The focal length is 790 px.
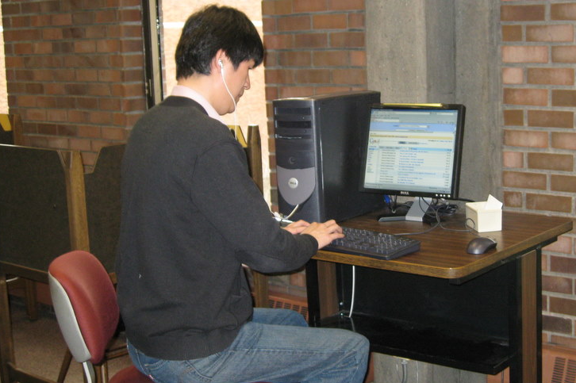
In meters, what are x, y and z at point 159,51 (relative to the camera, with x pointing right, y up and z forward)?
(-0.61, 0.66, 3.75)

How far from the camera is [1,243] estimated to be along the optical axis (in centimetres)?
302

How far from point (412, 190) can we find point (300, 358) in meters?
0.71

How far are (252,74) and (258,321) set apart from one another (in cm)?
146

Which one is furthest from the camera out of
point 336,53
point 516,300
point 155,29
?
point 155,29

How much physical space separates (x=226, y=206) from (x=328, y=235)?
0.43 metres

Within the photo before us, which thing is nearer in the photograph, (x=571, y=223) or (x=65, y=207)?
(x=571, y=223)

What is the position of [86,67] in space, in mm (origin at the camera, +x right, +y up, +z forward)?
(-975, 600, 3867)

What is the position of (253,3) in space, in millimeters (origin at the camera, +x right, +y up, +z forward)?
(-144, 785, 3323)

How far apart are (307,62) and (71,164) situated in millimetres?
979

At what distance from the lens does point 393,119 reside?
242cm

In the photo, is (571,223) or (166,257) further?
(571,223)

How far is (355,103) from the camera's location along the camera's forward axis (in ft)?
8.22

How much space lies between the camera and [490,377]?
2.81m

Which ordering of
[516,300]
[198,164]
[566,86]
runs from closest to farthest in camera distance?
[198,164], [516,300], [566,86]

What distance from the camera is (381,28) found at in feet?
8.70

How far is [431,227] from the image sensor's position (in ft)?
7.61

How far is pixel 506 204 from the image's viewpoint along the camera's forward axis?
2669 millimetres

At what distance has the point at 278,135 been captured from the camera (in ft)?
8.03

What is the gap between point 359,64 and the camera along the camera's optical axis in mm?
2929

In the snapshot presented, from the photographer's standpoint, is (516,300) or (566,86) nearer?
(516,300)

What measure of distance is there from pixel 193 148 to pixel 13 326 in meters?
2.71

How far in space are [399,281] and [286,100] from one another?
702 millimetres
